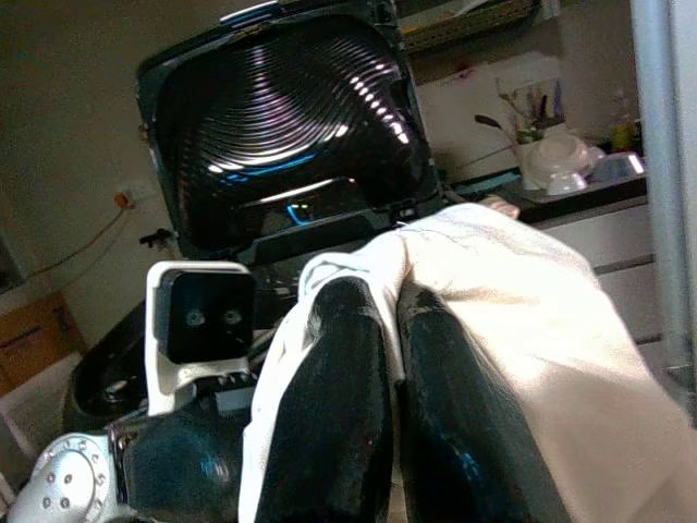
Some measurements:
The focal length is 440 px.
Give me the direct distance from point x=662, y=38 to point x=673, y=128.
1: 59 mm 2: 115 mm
1: 59 mm
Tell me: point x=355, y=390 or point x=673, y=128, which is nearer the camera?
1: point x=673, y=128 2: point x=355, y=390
2: point x=355, y=390
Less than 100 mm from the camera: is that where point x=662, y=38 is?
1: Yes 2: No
2: No
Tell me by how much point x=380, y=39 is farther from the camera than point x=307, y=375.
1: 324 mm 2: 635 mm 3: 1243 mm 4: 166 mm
2: 635 mm
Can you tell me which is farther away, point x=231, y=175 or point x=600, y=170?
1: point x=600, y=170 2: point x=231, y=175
1: point x=600, y=170
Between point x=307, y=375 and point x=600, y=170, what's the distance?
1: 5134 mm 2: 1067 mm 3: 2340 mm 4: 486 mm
2: 1067 mm
